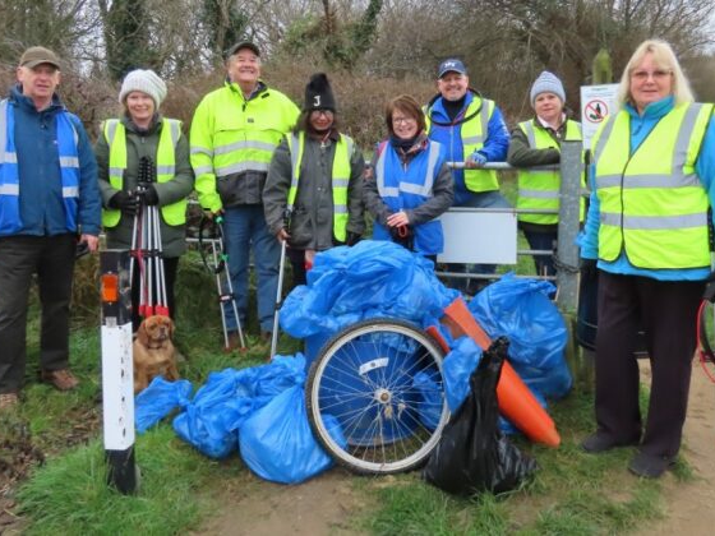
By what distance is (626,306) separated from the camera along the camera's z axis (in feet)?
11.3

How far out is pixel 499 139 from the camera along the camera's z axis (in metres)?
4.89

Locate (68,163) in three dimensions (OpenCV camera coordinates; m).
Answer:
(-1.77, -0.64, 4.31)

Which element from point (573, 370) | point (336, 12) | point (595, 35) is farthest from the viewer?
point (595, 35)

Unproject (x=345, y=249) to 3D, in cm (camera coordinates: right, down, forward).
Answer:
(-7, -10, 379)

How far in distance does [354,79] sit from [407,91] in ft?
3.77

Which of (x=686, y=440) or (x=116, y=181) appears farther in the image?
(x=116, y=181)

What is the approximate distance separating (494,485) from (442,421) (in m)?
0.43

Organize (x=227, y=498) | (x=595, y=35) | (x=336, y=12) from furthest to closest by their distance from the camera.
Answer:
1. (x=595, y=35)
2. (x=336, y=12)
3. (x=227, y=498)

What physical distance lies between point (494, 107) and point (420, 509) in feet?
10.1

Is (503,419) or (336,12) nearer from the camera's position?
(503,419)

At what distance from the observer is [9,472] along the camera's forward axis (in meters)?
3.48

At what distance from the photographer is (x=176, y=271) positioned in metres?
5.45

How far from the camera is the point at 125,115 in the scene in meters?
4.72

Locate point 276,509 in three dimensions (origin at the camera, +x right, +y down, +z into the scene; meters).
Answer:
(-0.36, 1.09, 3.14)

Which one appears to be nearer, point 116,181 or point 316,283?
point 316,283

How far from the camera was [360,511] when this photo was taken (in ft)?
10.2

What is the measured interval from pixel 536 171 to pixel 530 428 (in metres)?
1.90

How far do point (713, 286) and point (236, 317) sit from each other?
328 cm

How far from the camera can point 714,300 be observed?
9.83 ft

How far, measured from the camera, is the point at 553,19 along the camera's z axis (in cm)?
2347

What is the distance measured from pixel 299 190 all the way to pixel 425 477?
2170 mm

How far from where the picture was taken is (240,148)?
191 inches
